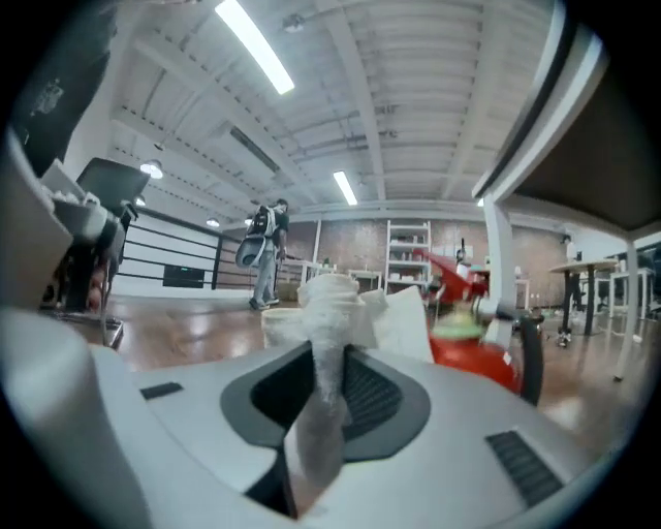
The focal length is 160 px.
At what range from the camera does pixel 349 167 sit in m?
3.216

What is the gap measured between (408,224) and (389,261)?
4.585 feet

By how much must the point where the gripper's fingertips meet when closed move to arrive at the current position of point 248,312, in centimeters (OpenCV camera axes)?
(-94.2, 52.2, 153.6)

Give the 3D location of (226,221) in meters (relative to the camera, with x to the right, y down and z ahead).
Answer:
(-5.054, -2.014, 6.677)

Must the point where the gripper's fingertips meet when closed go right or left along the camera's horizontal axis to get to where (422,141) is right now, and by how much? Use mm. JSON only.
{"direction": "right", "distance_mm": 1647}

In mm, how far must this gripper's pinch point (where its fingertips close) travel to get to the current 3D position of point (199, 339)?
1117

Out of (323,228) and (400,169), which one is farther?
(323,228)

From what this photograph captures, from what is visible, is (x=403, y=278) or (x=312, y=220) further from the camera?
(x=312, y=220)

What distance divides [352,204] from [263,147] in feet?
7.640

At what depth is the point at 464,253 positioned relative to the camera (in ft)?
6.736

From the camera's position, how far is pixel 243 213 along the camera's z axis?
6126mm

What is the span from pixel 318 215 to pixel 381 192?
222.7 cm

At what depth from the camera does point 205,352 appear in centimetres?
62.6

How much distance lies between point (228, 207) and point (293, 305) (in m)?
5.644

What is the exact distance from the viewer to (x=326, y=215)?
192.08 inches

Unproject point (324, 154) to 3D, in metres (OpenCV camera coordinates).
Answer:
(-0.117, -2.260, 2.872)

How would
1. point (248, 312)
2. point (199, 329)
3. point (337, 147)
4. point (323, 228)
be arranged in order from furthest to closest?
1. point (323, 228)
2. point (337, 147)
3. point (248, 312)
4. point (199, 329)

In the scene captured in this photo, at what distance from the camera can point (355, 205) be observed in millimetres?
4079

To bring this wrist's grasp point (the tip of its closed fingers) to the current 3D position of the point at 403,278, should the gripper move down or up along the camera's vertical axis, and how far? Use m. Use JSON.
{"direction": "down", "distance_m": 0.301}

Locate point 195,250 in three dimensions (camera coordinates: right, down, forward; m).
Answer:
(-2.080, -0.191, 1.972)

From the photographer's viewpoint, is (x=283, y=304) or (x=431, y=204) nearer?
(x=283, y=304)

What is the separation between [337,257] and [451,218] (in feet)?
11.126

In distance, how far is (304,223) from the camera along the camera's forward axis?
5.224m

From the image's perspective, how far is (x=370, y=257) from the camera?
420.6 cm

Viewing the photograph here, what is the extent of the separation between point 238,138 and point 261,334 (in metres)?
3.210

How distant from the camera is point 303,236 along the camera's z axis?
16.887 ft

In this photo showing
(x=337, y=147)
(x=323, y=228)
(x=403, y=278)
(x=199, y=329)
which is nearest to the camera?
(x=199, y=329)
